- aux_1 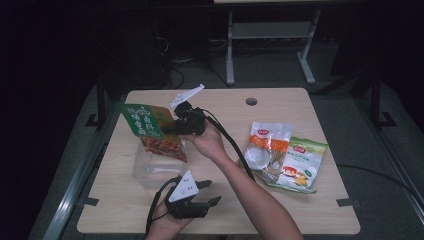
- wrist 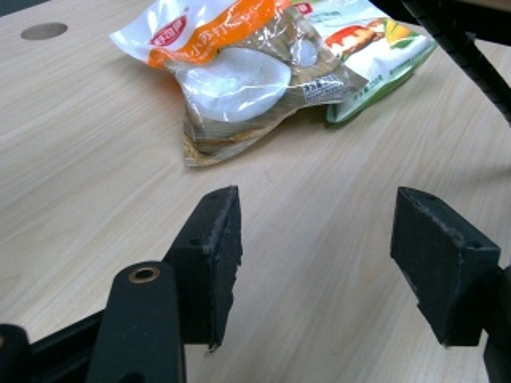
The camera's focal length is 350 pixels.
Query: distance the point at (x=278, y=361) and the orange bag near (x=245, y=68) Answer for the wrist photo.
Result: Around 21.7 cm, point to point.
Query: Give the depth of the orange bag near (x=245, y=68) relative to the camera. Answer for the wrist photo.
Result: 28.2 cm from the camera.
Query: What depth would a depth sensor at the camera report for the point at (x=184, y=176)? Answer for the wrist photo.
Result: The point at (x=184, y=176) sits about 25.0 cm away.
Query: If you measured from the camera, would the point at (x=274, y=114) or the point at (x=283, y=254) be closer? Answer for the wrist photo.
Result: The point at (x=283, y=254) is the nearer one.
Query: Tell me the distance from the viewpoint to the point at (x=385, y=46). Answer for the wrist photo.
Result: Approximately 28.3 cm.
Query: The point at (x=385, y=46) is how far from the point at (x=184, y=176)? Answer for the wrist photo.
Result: The distance is about 19.8 cm.
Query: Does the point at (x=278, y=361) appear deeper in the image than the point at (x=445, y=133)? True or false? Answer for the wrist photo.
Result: false
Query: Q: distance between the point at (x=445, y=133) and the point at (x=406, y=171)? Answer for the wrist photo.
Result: Looks like 6.3 cm.
